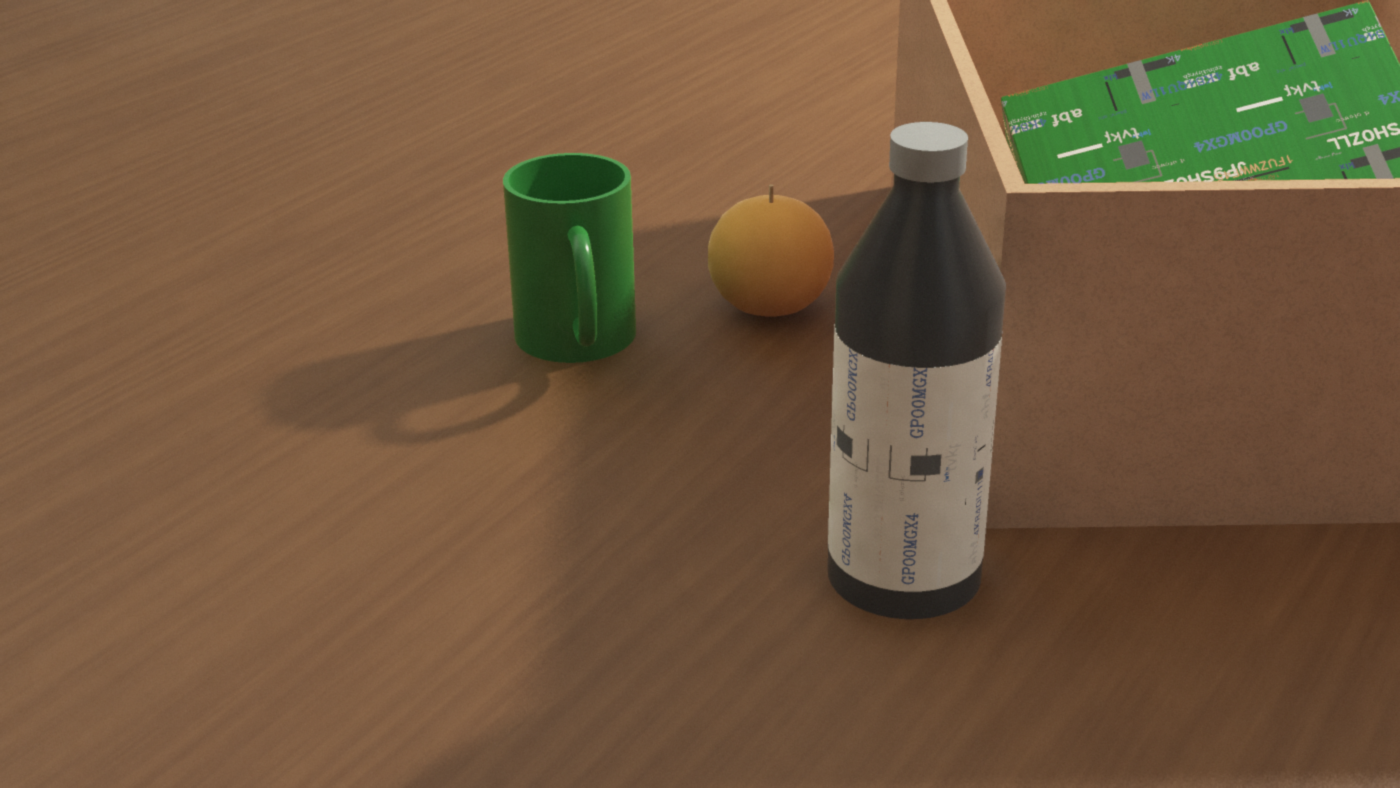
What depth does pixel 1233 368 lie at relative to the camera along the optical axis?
2.523 ft

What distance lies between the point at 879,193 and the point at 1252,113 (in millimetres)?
293

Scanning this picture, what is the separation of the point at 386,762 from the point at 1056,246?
0.35 meters

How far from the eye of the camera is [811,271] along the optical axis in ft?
3.16

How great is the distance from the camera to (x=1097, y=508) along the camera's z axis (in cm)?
80.6

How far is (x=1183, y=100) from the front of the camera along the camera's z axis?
925mm

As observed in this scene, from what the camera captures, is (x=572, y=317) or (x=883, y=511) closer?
(x=883, y=511)

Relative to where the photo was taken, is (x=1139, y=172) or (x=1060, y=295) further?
(x=1139, y=172)

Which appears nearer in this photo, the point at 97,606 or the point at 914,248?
the point at 914,248

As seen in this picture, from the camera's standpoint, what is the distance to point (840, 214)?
1119 millimetres

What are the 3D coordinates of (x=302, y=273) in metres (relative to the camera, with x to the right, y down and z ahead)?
(-0.241, -0.073, 1.054)

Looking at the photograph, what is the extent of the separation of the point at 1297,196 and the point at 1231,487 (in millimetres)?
146

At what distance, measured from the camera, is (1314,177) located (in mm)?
882

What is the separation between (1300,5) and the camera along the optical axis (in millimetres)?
1088

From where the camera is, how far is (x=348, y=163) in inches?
47.37

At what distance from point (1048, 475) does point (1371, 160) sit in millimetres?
252

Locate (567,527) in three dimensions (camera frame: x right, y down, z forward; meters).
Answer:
(-0.062, 0.063, 0.816)
